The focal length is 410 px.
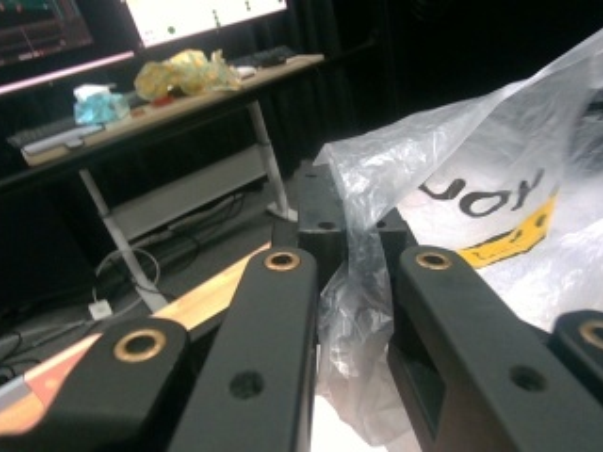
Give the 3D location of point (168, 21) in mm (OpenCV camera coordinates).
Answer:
(-478, -737, 1482)

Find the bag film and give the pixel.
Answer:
[517, 206]

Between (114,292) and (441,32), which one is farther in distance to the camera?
(114,292)

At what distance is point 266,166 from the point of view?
1908 mm

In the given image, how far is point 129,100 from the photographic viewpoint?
130.6 cm

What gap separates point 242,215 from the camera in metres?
2.103

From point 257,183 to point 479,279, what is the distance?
1924 millimetres

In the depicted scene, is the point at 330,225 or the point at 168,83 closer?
the point at 330,225

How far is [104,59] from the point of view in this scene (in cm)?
141.9

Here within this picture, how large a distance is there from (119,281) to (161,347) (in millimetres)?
1788

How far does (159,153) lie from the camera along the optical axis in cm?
164.3

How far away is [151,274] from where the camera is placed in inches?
69.87

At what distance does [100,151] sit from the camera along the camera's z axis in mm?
1032

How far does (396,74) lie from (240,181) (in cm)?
82.9

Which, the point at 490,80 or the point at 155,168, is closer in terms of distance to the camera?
the point at 490,80

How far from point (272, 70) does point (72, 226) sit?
0.932m

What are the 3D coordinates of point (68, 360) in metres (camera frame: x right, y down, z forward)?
(-0.191, 0.111, 0.340)

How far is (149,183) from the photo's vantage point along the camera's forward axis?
5.423ft
